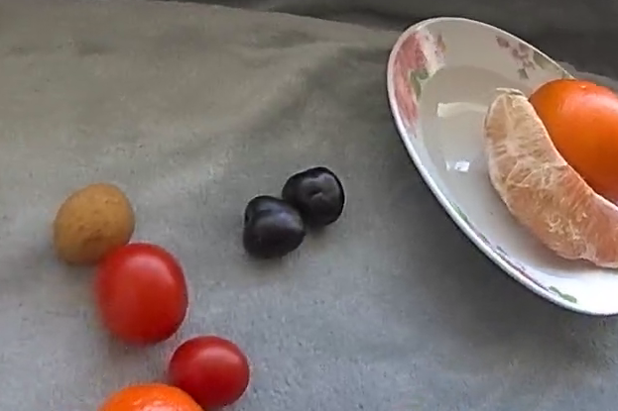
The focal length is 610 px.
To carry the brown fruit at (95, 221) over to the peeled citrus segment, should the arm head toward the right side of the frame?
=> yes
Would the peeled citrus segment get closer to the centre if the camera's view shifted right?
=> yes
